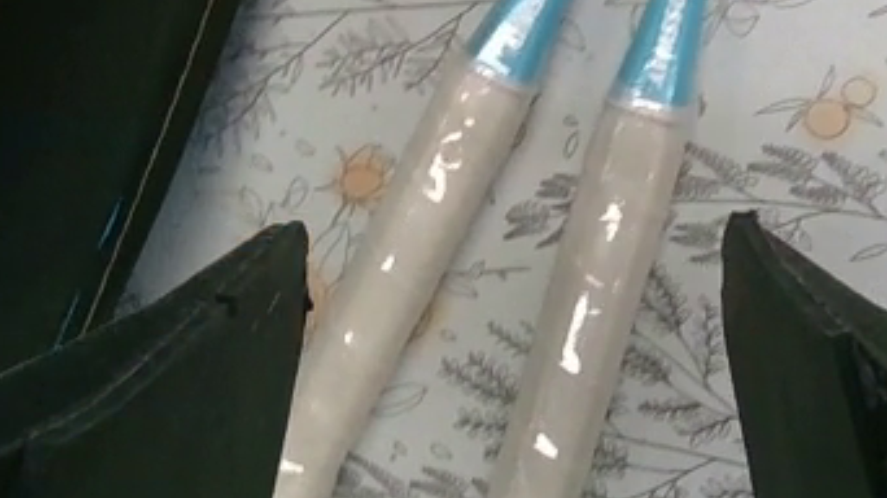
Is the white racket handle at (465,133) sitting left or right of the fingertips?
left
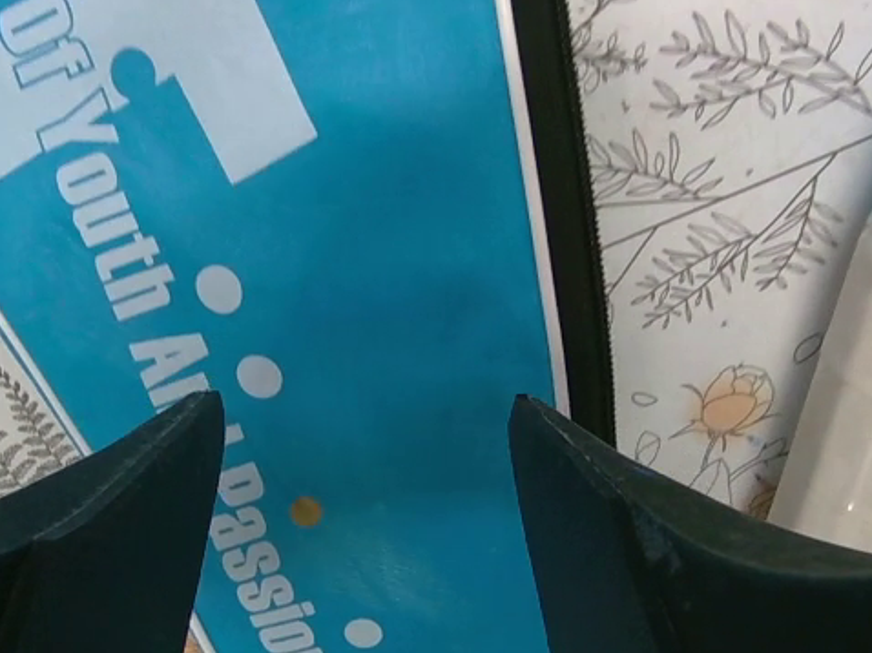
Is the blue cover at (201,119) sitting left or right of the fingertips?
left
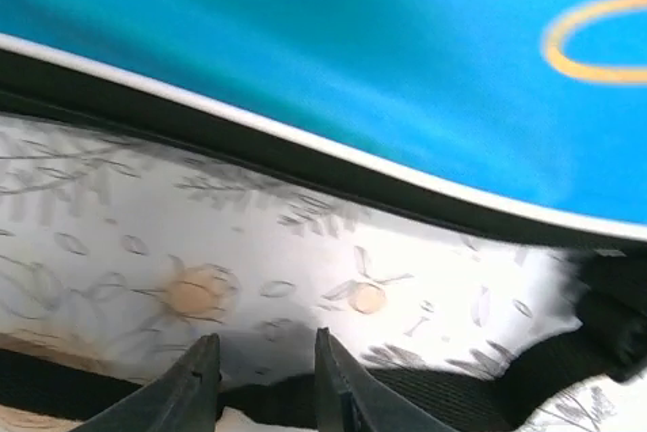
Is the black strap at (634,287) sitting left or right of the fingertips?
right
